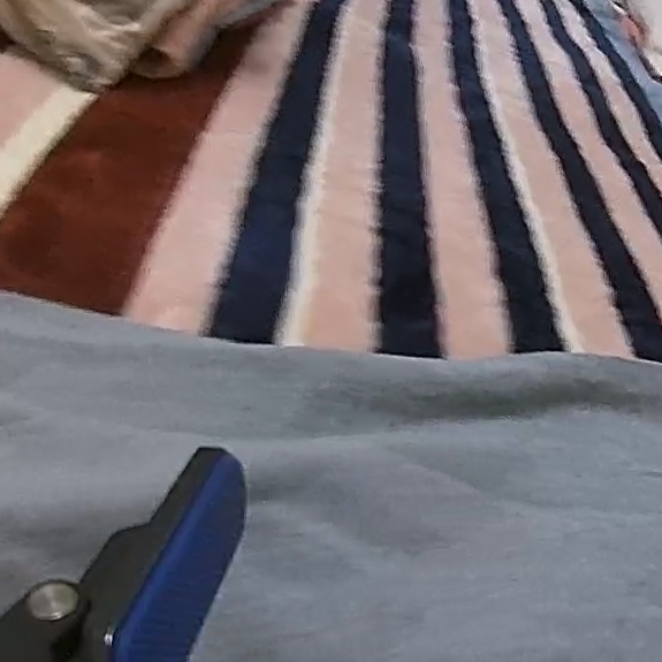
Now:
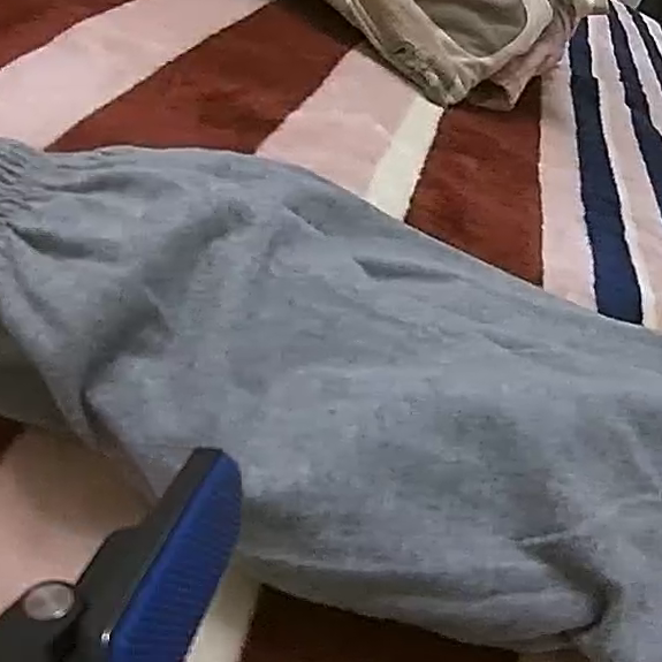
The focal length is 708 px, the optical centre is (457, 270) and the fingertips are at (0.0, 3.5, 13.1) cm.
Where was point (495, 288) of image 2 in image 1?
[30, 333]
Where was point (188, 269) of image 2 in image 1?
out of view
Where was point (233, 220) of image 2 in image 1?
out of view
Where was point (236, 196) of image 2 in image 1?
out of view
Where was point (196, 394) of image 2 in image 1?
out of view
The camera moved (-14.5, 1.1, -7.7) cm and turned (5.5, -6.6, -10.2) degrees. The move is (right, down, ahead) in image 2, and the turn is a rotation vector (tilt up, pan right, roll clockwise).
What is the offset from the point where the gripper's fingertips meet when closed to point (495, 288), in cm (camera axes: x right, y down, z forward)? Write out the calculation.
Same point in image 1: (30, 333)
Lens distortion: too large to triangulate
Depth by eye ~ 29.4 cm
Right of the camera = (x - centre x) * depth / focal length = (495 - 457) * 29.4 / 708 = 1.6 cm
Down from the camera = (y - centre y) * depth / focal length = (288 - 270) * 29.4 / 708 = 0.7 cm
From the fingertips = (right, down, depth) - fingertips = (1.6, 0.7, 29.4) - (0.0, 3.5, 13.1) = (1.6, -2.8, 16.3) cm
Between the fingers? no
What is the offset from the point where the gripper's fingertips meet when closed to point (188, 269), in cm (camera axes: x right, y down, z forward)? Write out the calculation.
Same point in image 1: out of view, so can't triangulate
Depth by eye ~ 16.9 cm
Right of the camera ~ -6.8 cm
Down from the camera ~ 0.0 cm
From the fingertips = (right, down, depth) - fingertips = (-6.8, 0.0, 16.9) - (0.0, 3.5, 13.1) = (-6.8, -3.5, 3.8) cm
Between the fingers? no
